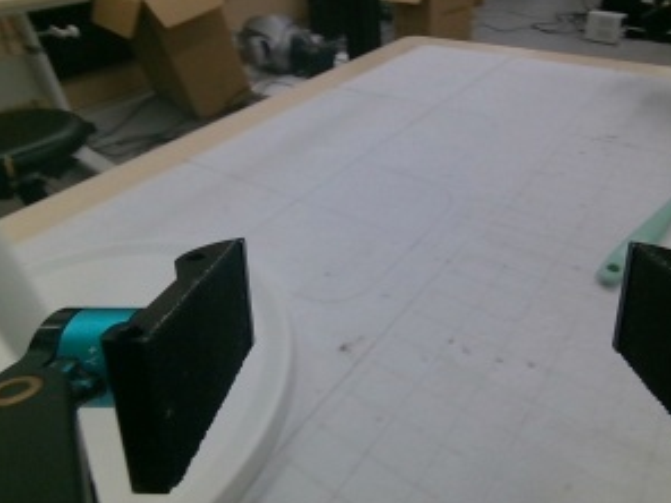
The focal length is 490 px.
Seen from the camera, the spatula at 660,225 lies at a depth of 28.8 centimeters.
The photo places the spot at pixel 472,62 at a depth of 58.6 centimeters.
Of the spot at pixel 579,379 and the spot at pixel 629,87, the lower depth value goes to the spot at pixel 579,379.
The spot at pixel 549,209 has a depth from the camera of 32.0 centimeters.
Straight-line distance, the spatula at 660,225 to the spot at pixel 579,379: 14.1 centimeters.
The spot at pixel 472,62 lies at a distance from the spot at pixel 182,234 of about 42.5 centimeters.
